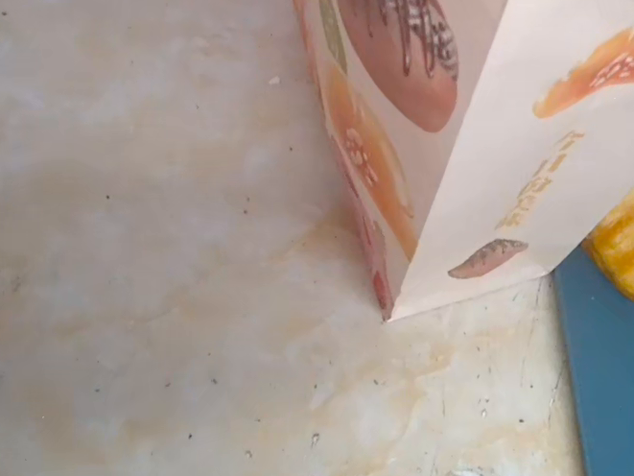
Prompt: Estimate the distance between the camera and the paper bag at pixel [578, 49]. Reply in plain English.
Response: The paper bag at pixel [578, 49] lies at roughly 16.0cm from the camera.

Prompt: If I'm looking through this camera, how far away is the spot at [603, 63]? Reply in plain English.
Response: Along the camera's viewing axis, the spot at [603, 63] is 17.1cm out.

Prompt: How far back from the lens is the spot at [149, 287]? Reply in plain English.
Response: The spot at [149, 287] has a depth from the camera of 37.1cm.

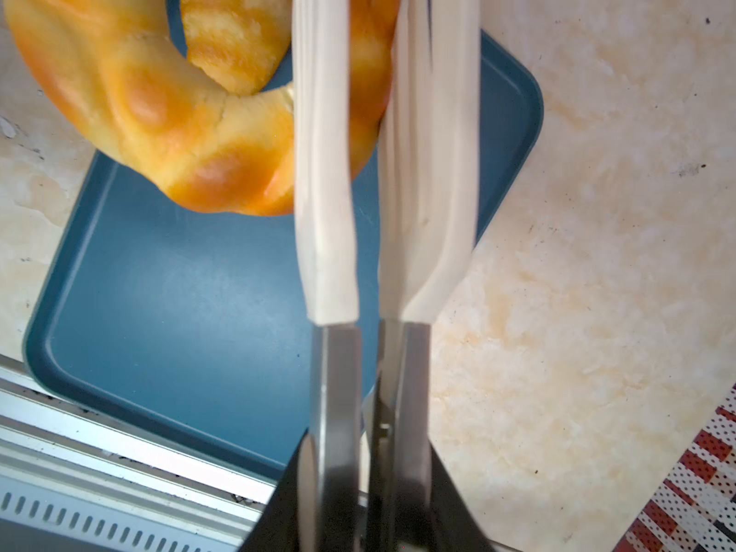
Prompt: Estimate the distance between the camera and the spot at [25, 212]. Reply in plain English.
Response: The spot at [25, 212] lies at roughly 21.6cm from the camera.

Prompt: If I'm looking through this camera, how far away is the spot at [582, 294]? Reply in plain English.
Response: Along the camera's viewing axis, the spot at [582, 294] is 29.7cm out.

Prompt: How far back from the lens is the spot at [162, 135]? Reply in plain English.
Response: The spot at [162, 135] has a depth from the camera of 8.6cm.

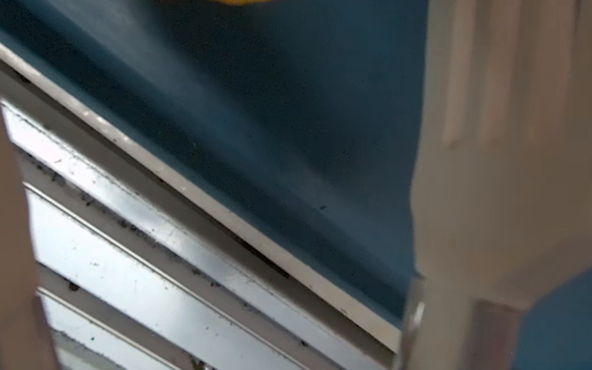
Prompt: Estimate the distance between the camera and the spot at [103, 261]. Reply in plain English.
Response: The spot at [103, 261] lies at roughly 14.3cm from the camera.

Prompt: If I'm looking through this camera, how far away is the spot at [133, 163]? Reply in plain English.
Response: Along the camera's viewing axis, the spot at [133, 163] is 13.2cm out.

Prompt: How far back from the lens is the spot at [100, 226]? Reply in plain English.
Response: The spot at [100, 226] has a depth from the camera of 13.8cm.

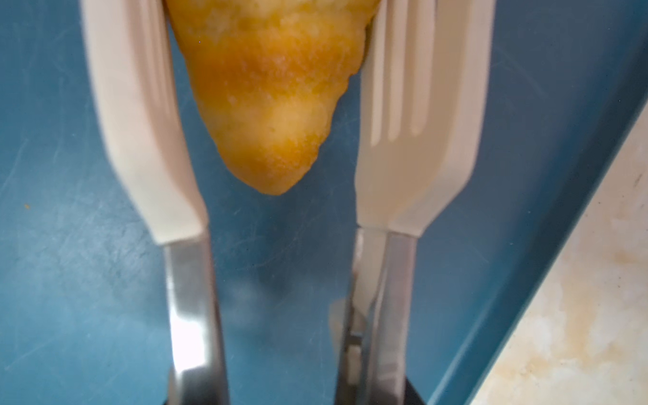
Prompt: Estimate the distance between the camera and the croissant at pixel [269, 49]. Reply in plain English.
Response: The croissant at pixel [269, 49] lies at roughly 6.5cm from the camera.

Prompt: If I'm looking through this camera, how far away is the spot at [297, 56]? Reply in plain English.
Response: Along the camera's viewing axis, the spot at [297, 56] is 6.6cm out.

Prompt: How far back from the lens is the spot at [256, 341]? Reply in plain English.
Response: The spot at [256, 341] has a depth from the camera of 13.1cm.

